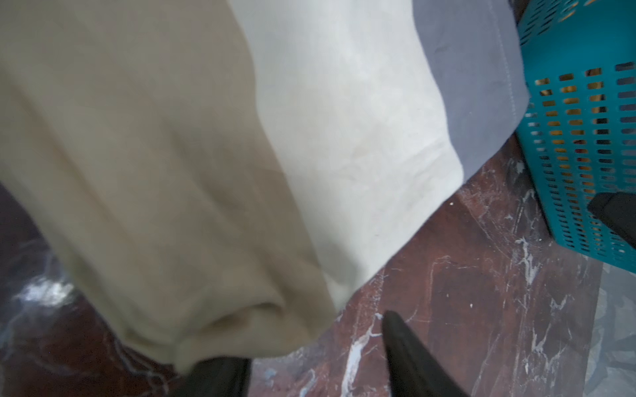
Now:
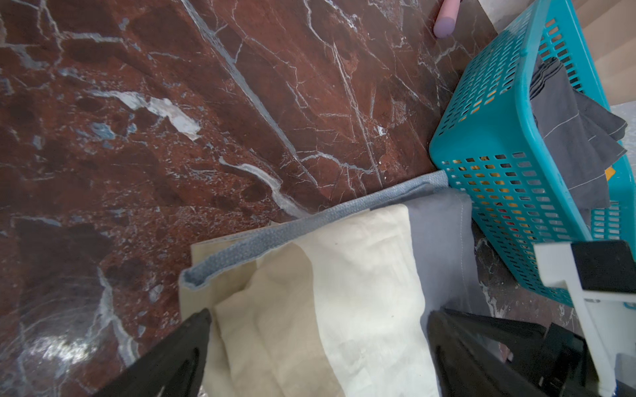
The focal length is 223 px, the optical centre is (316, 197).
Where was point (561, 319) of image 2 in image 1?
[577, 278]
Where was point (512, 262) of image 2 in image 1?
[560, 216]
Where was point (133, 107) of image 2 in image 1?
out of view
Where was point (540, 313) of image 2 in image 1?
[563, 271]
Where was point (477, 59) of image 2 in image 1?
out of view
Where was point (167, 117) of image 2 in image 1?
out of view
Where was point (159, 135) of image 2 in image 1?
out of view
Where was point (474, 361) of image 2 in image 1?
on the gripper
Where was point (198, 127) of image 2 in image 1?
out of view
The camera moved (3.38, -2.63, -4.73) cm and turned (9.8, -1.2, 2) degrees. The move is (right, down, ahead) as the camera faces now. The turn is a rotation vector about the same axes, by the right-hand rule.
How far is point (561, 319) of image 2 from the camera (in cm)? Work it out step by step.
Same point in image 1: (577, 278)
Lens distortion: small, but non-square pixels can throw off triangulation
Estimated depth: about 41.4 cm
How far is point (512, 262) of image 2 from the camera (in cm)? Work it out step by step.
Same point in image 1: (560, 216)
Lens distortion: small
Corrected for the turn = (560, 216) rotated by (-9.8, 1.2, -2) degrees = (579, 247)
Parallax in x = 579 - 512 = 67 px
Pixels from centre = 579 - 316 = 263 px
Depth = (focal length * move right - pixels from centre * move ahead) / parallax = (223 * 3.38 - 263 * (-4.73)) / 67 = (753.74 - (-1243.99)) / 67 = 1997.73 / 67 = 29.8 cm
